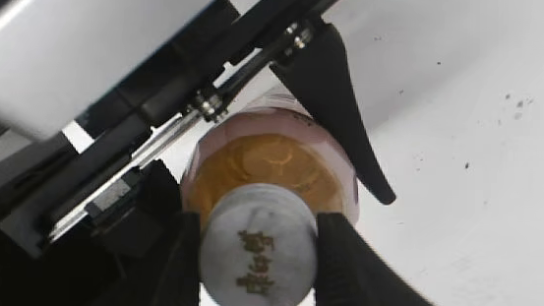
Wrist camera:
### What's the distance from my viewpoint to the ribbed grey cap @ <258, 265> in centimeters? Answer in JSON.
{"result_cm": 11.5}

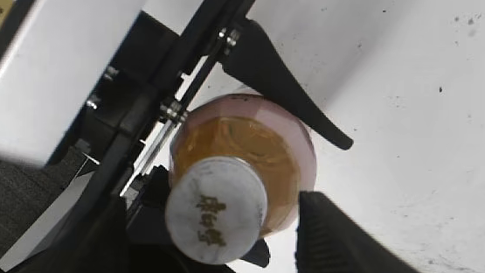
### What's the distance from my viewpoint to the bottle @ <250, 148> in centimeters? Answer in JSON.
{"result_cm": 16.4}

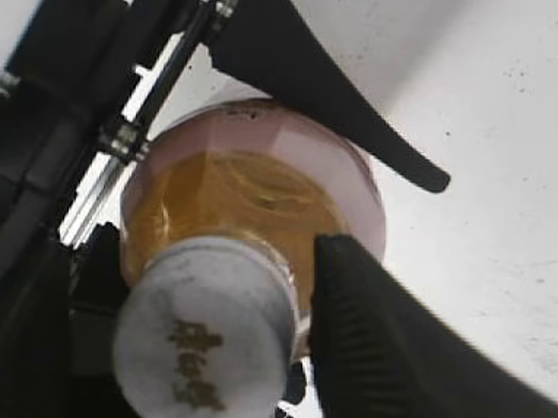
### What's the distance from my viewpoint to the cap @ <203, 352> in centimeters? Answer in JSON.
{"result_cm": 11.7}

